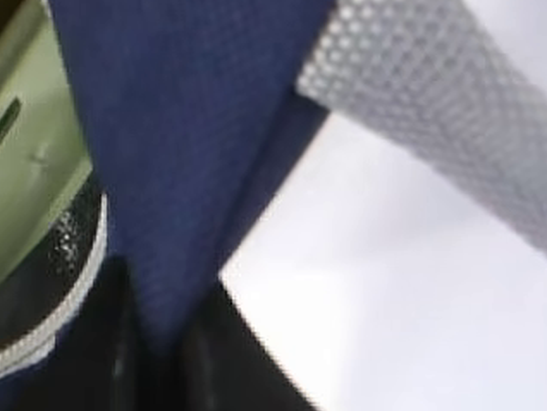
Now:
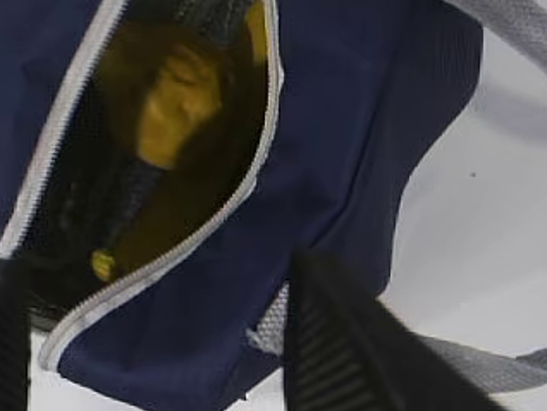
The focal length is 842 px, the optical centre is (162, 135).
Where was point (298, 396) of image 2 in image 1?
on the gripper
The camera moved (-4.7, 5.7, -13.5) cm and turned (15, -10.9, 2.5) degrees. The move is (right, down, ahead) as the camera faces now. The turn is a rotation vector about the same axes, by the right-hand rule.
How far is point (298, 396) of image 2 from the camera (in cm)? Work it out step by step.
In image 1: it moves with the camera, so can't triangulate
Estimated depth: about 11.2 cm
